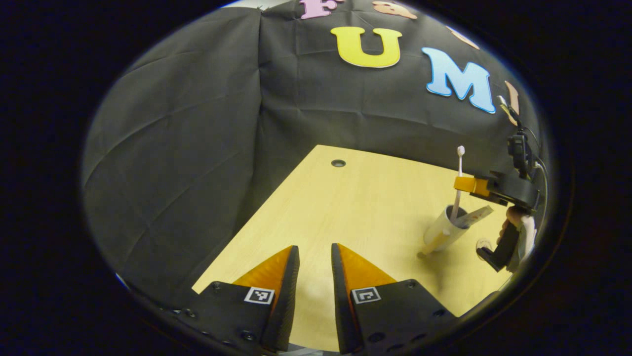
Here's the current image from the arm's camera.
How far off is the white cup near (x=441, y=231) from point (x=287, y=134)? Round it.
about 89cm

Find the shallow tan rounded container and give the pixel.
I'd need a view that shows the shallow tan rounded container, and this one doesn't.

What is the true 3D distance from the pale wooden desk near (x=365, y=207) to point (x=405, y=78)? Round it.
about 68cm

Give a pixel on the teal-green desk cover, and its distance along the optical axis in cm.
I can't find the teal-green desk cover in this picture.

